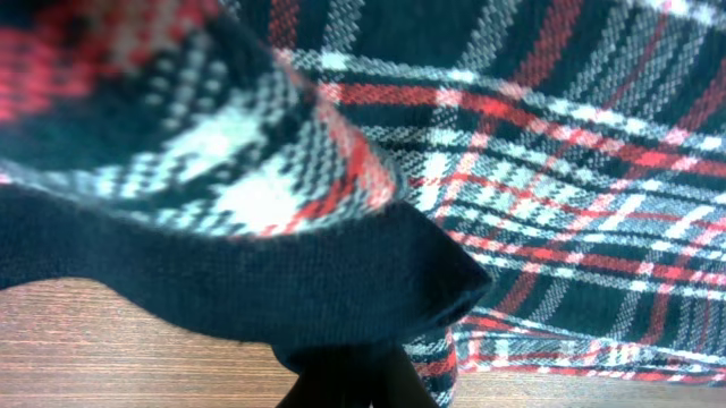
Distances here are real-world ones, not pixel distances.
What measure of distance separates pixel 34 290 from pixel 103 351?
1.33 inches

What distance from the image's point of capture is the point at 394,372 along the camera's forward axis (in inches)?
2.56

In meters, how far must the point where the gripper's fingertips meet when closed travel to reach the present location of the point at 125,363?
0.097

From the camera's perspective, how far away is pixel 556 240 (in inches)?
5.02

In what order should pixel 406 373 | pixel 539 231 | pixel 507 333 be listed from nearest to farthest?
pixel 406 373
pixel 539 231
pixel 507 333

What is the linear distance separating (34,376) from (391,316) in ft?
0.465

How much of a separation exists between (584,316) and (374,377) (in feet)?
0.383

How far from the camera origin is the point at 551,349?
154mm

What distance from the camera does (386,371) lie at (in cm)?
6.5

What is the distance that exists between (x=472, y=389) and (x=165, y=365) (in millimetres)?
130

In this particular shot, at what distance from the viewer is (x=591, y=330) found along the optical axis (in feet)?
0.485

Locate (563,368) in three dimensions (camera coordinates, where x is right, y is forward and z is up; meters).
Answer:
(0.090, 0.164, -0.074)

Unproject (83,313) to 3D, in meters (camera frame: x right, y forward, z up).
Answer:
(-0.089, 0.116, -0.035)

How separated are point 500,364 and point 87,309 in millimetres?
156

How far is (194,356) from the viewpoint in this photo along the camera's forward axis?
135 millimetres

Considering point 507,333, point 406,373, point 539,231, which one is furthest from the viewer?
point 507,333

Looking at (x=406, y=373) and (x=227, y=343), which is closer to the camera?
(x=406, y=373)

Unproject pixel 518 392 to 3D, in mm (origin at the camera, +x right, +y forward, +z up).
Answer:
(74, 174, -90)

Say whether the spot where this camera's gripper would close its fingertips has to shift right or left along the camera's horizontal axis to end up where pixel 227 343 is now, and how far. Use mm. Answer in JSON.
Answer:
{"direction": "left", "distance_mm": 48}

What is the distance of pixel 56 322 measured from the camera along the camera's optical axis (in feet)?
0.386

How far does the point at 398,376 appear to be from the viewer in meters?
0.063

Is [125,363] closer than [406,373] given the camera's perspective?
No

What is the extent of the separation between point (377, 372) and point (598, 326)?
12.4 cm

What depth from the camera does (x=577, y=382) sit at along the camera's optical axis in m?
0.173

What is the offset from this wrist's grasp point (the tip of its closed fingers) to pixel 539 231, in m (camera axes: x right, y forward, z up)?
(0.061, 0.029, 0.025)

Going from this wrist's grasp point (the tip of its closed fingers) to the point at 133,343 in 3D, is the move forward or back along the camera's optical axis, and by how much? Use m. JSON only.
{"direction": "forward", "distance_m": 0.032}
